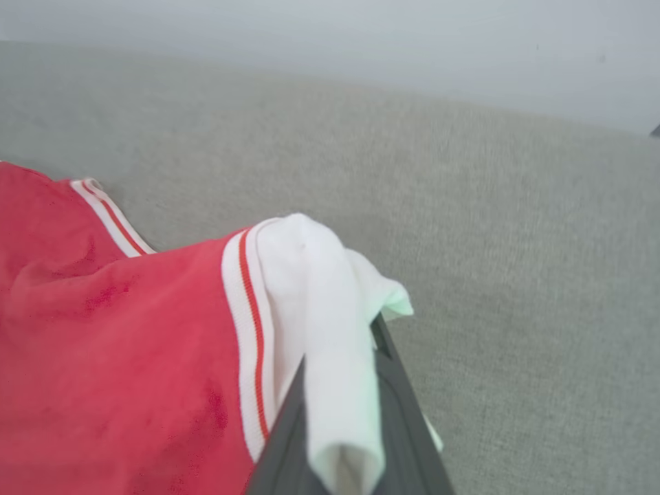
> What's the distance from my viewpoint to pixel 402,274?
22.5 cm or so.
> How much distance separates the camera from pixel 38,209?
Somewhere near 24.6 cm.
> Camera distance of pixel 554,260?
Estimated at 22.1 cm.
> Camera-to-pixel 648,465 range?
17.5 cm.
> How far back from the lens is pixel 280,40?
Roughly 41.2 cm from the viewpoint.
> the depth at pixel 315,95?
The depth is 29.5 cm.
